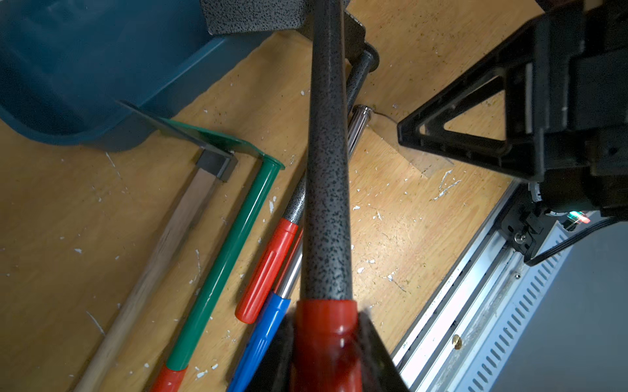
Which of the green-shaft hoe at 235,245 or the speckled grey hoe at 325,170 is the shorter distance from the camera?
The speckled grey hoe
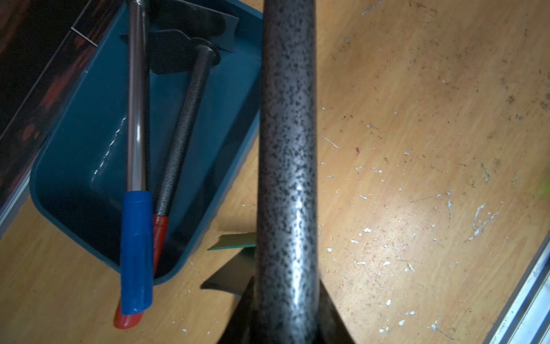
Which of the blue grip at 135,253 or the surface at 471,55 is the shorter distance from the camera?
The blue grip at 135,253
